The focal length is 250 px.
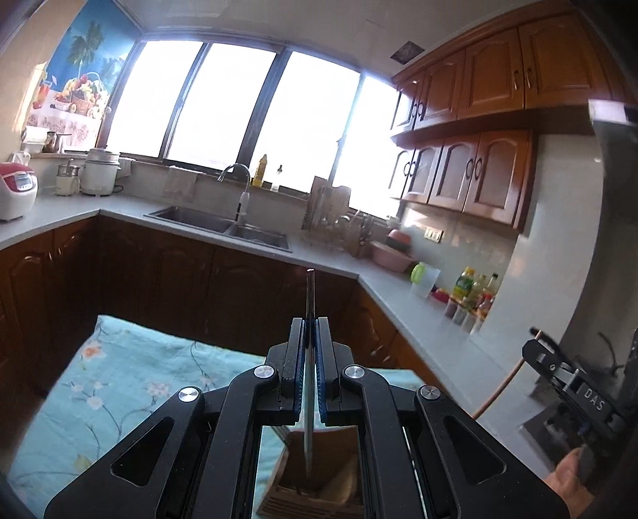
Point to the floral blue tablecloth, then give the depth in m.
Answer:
(119, 383), 0.282 m

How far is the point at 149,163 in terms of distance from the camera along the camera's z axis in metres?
1.373

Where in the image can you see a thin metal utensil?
(310, 319)

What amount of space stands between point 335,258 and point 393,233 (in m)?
0.505

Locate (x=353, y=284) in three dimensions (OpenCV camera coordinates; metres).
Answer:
(0.232, 0.109, 1.227)

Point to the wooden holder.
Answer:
(315, 491)

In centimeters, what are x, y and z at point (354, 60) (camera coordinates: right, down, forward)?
(37.6, -160.5, 144.8)

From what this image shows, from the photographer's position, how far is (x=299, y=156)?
170.1 centimetres

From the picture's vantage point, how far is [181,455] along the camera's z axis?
0.039 metres

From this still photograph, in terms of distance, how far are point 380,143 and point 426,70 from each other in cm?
74.3

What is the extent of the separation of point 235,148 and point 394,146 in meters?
1.204

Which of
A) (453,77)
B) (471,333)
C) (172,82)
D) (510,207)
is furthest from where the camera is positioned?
(172,82)

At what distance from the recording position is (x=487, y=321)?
2.395ft

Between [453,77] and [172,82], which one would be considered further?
[172,82]

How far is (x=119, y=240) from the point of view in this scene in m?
0.985

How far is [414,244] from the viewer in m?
1.683

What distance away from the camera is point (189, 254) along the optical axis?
1075mm

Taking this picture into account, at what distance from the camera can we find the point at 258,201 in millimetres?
1586

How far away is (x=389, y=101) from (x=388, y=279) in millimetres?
1492

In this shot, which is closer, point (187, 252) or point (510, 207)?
point (510, 207)
